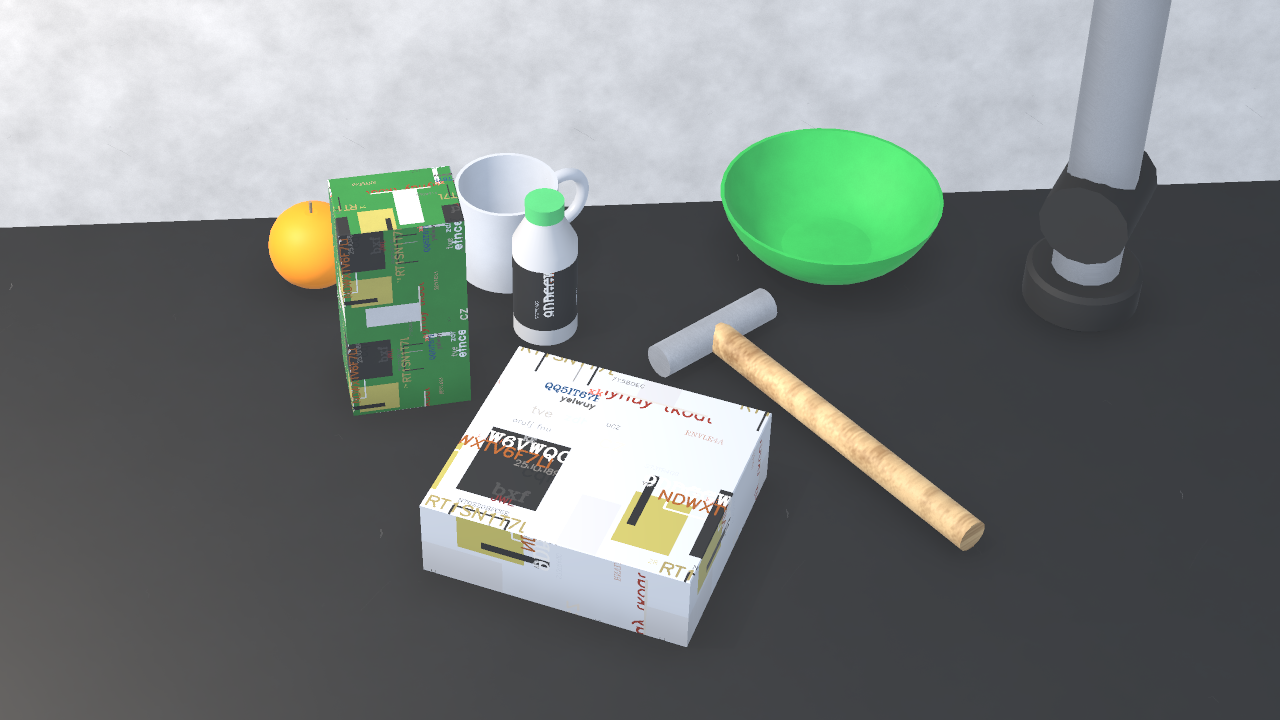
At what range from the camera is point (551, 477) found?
1551mm

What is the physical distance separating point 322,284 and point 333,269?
0.058 ft

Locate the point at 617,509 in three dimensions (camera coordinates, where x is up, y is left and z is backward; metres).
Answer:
(-0.102, 0.015, -1.530)

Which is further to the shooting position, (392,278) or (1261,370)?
(1261,370)

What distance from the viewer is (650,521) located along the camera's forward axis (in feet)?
4.994

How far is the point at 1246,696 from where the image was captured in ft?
4.936

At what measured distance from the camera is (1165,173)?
2356 mm

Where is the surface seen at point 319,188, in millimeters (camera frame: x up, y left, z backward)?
(173, 323, -2270)

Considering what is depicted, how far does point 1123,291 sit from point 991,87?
0.547 metres

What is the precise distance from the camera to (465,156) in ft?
7.414

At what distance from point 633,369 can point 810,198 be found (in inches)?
9.94

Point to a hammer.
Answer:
(810, 409)

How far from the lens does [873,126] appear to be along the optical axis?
2.281 m

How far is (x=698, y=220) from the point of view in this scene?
73.70 inches

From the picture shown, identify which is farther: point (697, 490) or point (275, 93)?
point (275, 93)

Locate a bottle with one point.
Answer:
(545, 271)

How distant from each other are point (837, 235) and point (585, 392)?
33.7 cm

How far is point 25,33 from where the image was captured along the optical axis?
2.118m

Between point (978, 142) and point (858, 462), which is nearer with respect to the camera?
point (858, 462)
